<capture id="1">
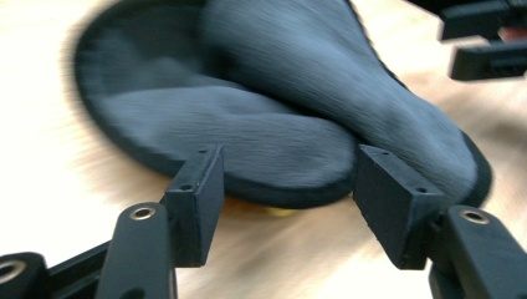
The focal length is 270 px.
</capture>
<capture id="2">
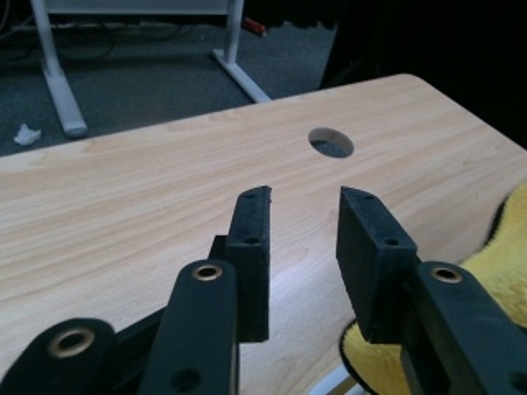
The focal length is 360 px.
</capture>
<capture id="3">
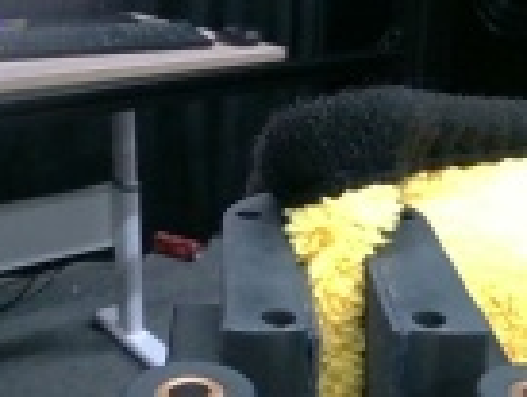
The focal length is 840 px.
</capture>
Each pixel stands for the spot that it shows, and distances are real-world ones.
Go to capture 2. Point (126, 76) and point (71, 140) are 17.5 in apart.
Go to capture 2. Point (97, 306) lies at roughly 8.4 in from the camera.
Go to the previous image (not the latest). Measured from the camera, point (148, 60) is 62.9 in away.
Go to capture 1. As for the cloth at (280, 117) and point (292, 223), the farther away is point (292, 223).
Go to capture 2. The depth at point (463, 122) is 18.2 in.
